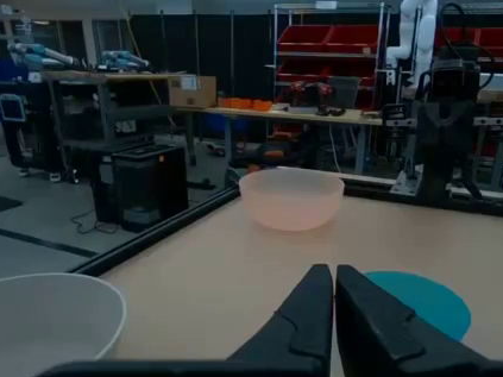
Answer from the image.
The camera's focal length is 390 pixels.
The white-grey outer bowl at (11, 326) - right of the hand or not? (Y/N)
N.
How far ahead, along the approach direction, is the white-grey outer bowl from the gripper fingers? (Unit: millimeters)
179 mm.
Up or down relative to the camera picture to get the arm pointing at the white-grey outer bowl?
Down.
